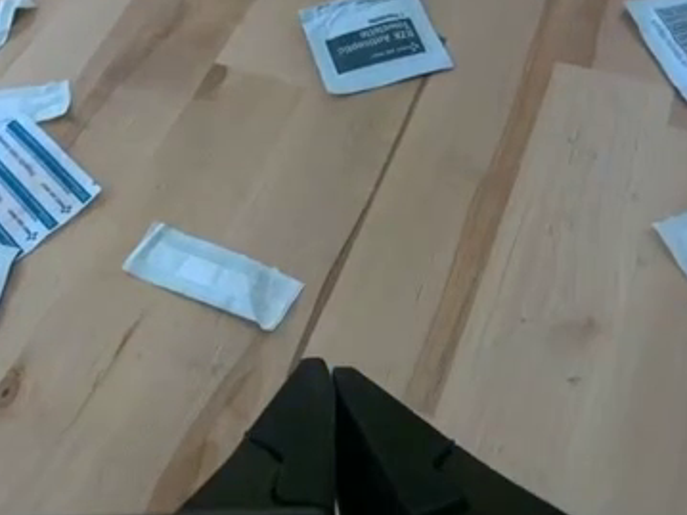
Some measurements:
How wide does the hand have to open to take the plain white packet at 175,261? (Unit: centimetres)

Approximately 2.0 cm.

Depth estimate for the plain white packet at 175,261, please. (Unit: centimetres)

Around 21.5 cm.

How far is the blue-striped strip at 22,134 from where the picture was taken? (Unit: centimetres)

Around 24.9 cm.

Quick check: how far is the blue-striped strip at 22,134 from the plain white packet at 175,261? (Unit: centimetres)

That's roughly 9.2 cm.

